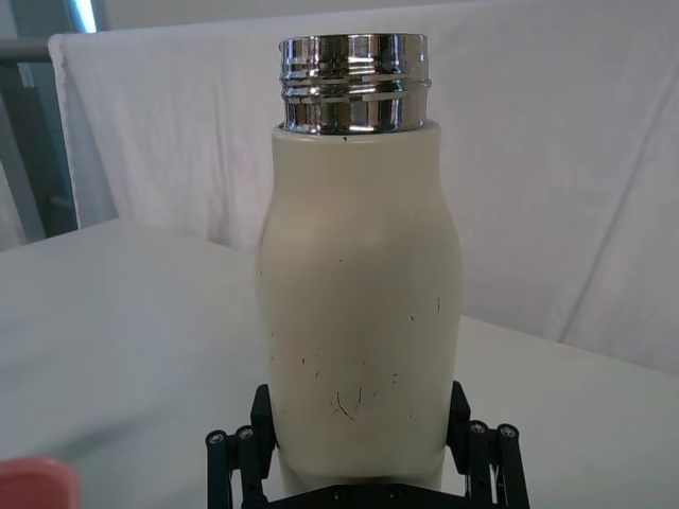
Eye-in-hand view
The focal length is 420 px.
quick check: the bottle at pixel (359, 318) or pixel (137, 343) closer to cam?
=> The bottle at pixel (359, 318)
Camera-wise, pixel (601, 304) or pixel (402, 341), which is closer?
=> Pixel (402, 341)
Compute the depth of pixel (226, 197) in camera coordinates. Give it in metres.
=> 0.683 metres
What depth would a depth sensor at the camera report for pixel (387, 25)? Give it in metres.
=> 0.457 metres
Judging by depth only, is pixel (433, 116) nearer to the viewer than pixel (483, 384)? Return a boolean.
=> False
